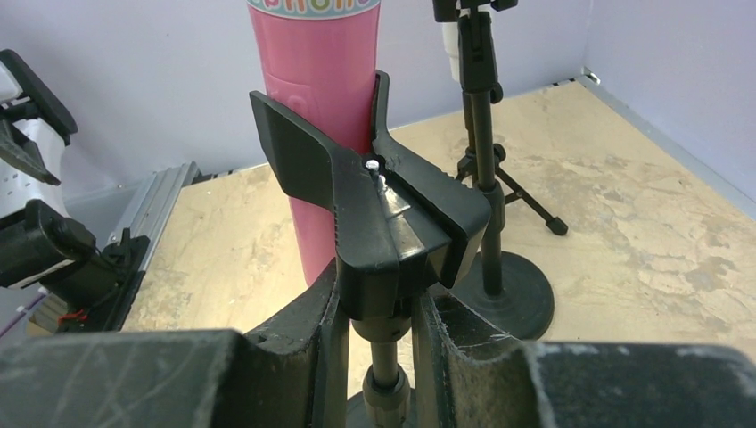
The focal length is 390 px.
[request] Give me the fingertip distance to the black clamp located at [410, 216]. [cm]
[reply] Around 4.7 centimetres.
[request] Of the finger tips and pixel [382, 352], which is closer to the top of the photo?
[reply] The finger tips.
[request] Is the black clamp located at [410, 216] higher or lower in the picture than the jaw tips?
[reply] Higher.
